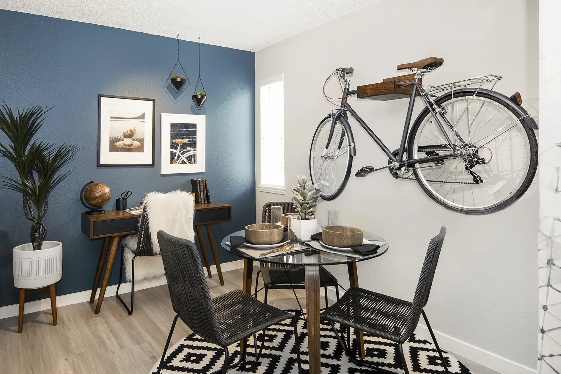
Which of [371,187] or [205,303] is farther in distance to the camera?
[371,187]

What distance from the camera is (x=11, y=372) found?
214cm

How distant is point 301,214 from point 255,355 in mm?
955

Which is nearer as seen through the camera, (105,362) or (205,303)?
(205,303)

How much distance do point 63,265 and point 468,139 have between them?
133 inches

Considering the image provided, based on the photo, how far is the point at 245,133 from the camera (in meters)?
4.18

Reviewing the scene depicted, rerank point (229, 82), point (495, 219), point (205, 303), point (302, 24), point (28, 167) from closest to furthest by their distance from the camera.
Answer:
1. point (205, 303)
2. point (495, 219)
3. point (28, 167)
4. point (302, 24)
5. point (229, 82)

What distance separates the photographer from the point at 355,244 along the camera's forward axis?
193 centimetres

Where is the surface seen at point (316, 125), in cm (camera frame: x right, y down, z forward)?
(34, -58, 336)

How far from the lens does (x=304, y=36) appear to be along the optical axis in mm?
3456

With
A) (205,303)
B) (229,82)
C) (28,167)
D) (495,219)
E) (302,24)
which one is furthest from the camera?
(229,82)

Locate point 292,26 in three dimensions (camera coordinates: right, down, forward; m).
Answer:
(0.11, -1.49, 3.30)

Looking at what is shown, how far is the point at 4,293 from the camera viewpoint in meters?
2.91

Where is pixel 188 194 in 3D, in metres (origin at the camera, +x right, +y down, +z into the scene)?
(-0.79, 0.06, 3.07)

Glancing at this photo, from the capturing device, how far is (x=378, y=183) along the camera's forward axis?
2.80 meters

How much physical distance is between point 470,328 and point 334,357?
0.89 meters

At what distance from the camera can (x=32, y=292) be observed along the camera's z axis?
285cm

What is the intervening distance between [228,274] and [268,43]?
2.56 m

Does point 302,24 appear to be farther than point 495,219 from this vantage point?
Yes

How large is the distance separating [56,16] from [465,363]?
4.04m

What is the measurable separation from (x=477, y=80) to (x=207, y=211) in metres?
2.50

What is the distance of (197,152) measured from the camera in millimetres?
3839

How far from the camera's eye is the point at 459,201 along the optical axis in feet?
7.40
